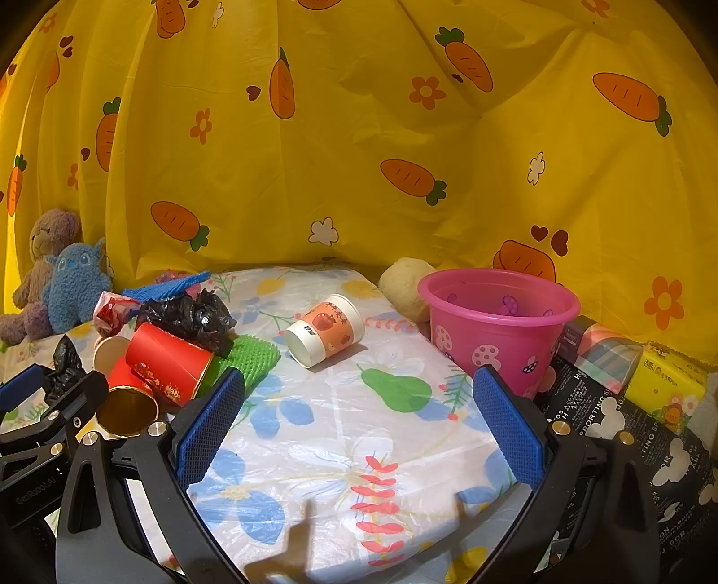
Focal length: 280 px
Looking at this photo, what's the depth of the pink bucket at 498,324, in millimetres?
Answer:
257 millimetres
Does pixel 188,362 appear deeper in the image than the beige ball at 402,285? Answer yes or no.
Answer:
no
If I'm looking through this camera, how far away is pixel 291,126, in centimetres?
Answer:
43.5 centimetres
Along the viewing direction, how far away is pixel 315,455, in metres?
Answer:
0.206 metres
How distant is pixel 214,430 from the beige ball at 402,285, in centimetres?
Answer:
49.7 centimetres
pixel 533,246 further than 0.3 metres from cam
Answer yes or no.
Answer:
yes
